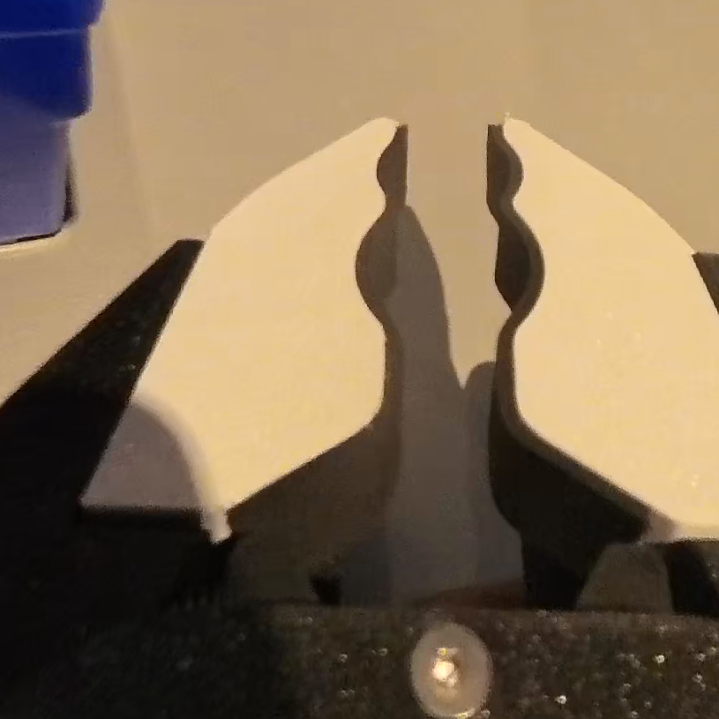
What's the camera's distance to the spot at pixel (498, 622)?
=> 0.057 m.
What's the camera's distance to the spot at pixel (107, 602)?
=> 0.065 m.
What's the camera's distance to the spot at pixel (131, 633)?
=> 0.060 m.
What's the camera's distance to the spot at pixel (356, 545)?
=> 0.160 m.
